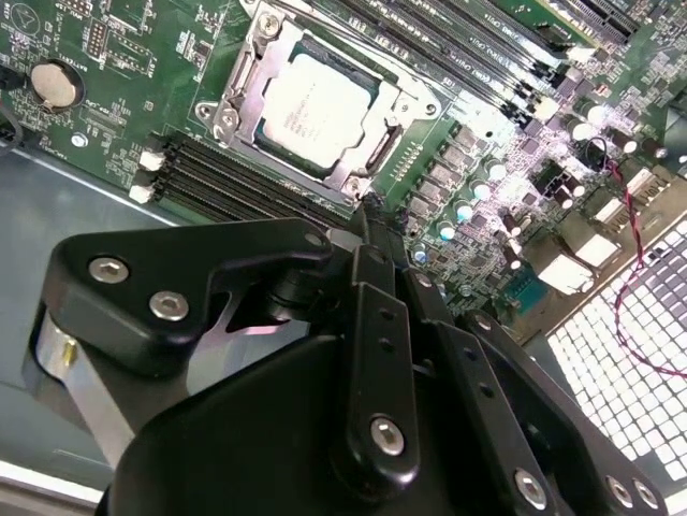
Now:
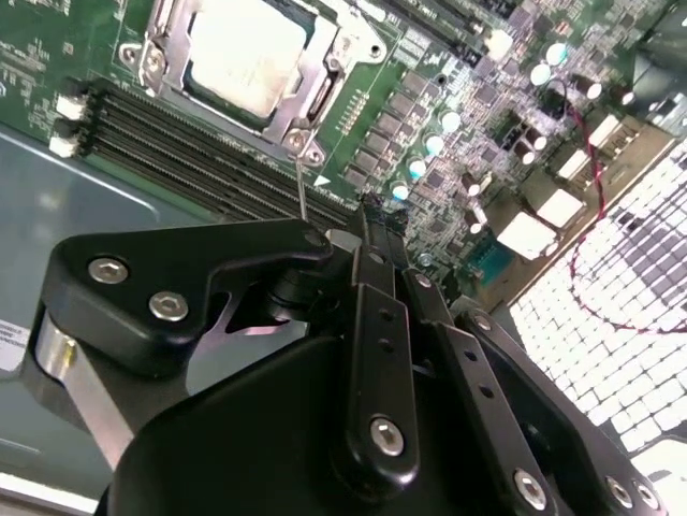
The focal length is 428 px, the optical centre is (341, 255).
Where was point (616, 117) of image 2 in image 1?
[648, 168]
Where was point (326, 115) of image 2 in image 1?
[384, 165]
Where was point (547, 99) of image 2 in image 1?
[588, 153]
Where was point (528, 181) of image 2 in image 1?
[564, 221]
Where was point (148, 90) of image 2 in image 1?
[220, 143]
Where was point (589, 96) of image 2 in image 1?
[626, 150]
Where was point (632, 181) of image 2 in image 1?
[666, 229]
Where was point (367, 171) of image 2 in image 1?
[417, 213]
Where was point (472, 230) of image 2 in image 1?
[513, 266]
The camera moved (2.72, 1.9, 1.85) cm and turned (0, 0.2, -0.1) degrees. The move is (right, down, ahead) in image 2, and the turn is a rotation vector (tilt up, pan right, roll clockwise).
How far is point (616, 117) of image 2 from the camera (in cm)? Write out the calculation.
Same point in image 1: (648, 168)
Lens distortion: small
Without the rotation = (648, 168) rotated by (0, -0.2, 0.1) degrees = (646, 169)
Shift in y = 169 - 117 = 52 px
Pixels from centre = 169 - 255 = -86 px
Depth = (focal length * move down - pixels from centre * move ahead) / shift = (428 * 1.9 - (-86) * 1.85) / 52 = (813.2 - (-159.1)) / 52 = 972.3 / 52 = 18.7 cm
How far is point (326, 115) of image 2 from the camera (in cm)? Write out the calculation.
Same point in image 1: (384, 165)
Lens distortion: small
Without the rotation = (384, 165) rotated by (0, -0.2, 0.1) degrees = (383, 165)
Shift in x = 383 - 326 = 57 px
Pixels from centre = 383 - 341 = 42 px
Depth = (focal length * move right - pixels from centre * move ahead) / shift = (428 * 2.72 - 42 * 1.85) / 57 = (1164.16 - 77.7) / 57 = 1086.46 / 57 = 19.1 cm
